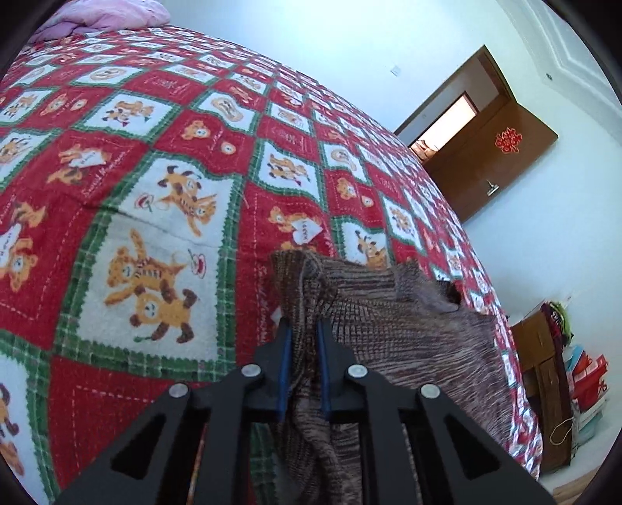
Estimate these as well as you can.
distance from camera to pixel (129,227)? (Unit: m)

0.106 m.

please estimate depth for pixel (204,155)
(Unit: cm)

17.6 cm.

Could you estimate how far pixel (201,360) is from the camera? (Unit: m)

0.099 m.

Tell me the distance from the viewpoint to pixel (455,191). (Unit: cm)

214.2 cm.

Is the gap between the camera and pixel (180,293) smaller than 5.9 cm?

No.

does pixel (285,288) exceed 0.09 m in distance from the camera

Yes.

